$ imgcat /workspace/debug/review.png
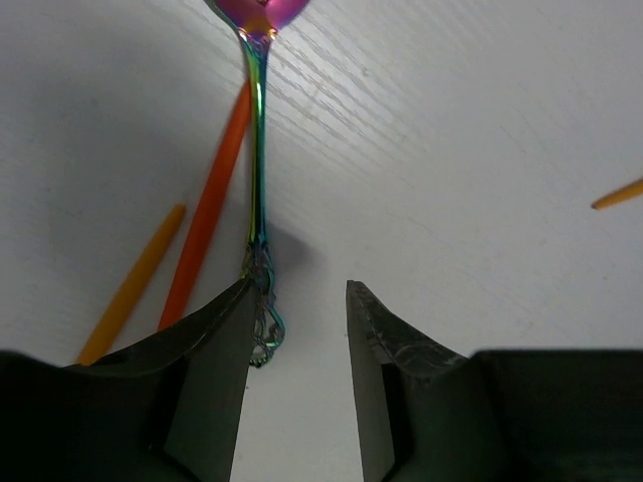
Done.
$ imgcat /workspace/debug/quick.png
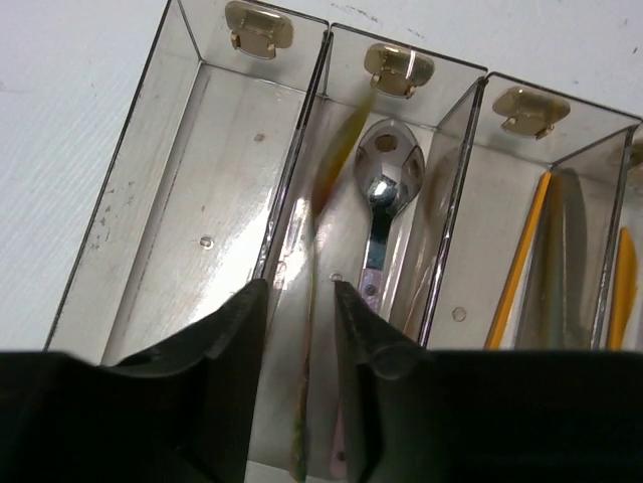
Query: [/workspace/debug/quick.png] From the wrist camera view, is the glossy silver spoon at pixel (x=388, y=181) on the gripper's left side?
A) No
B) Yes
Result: A) No
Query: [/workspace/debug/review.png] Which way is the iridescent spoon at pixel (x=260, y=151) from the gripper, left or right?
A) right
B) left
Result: B) left
